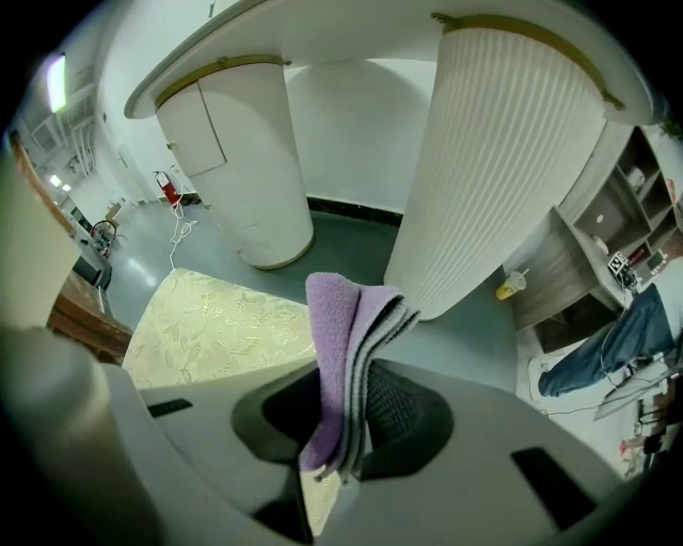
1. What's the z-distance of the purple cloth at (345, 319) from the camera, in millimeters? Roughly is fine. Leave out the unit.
85
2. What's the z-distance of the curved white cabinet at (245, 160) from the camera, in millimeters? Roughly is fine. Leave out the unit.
338
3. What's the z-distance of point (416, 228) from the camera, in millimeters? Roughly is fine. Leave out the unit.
340
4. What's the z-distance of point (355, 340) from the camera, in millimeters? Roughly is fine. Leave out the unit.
81
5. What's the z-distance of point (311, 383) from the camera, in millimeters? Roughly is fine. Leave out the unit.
79
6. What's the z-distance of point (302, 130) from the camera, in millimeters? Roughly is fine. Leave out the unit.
576
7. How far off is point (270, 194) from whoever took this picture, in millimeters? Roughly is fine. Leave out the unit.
457
